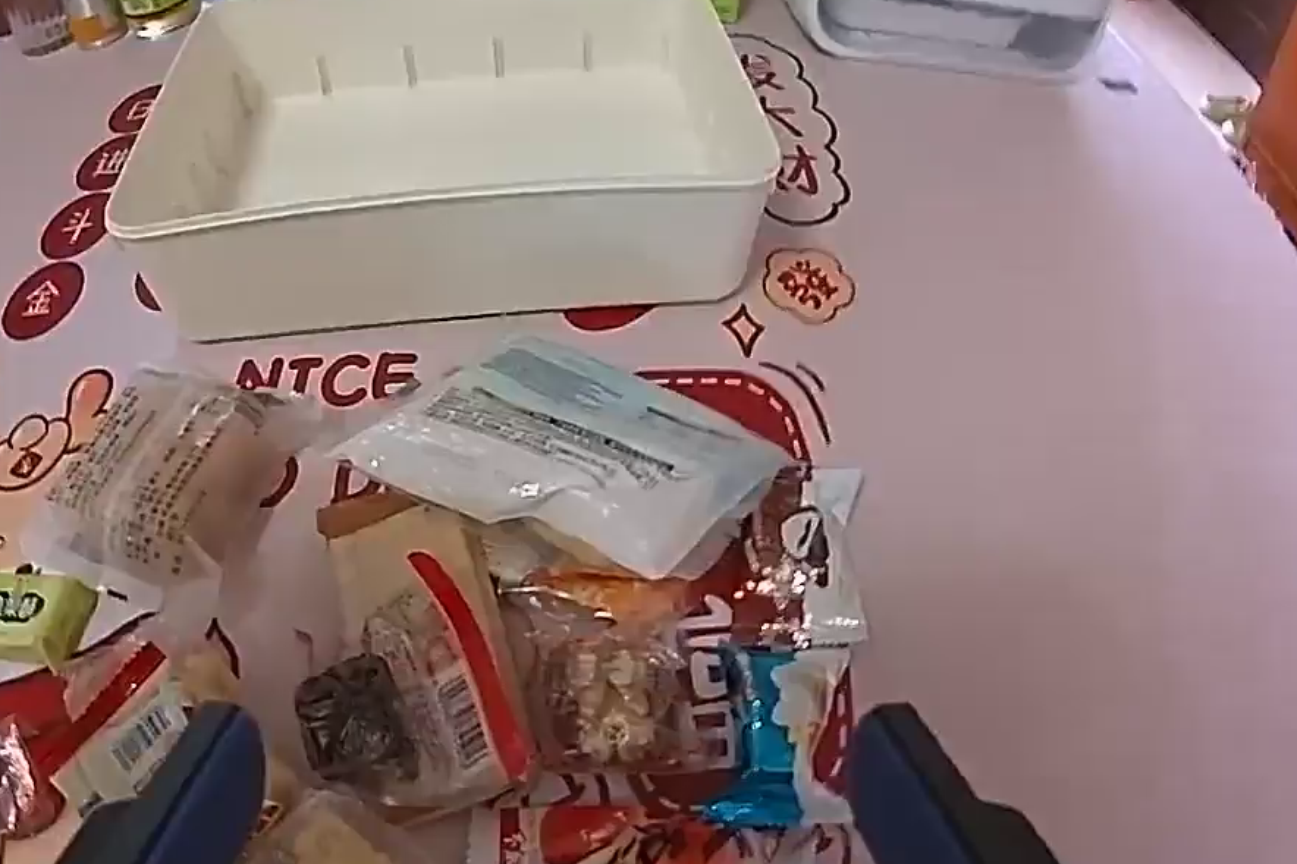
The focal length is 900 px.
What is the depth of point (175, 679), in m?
0.282
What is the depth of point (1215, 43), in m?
2.074
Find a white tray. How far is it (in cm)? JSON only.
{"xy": [467, 140], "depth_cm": 51.6}
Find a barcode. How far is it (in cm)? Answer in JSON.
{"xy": [459, 703], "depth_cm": 28.8}
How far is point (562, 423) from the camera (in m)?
0.330
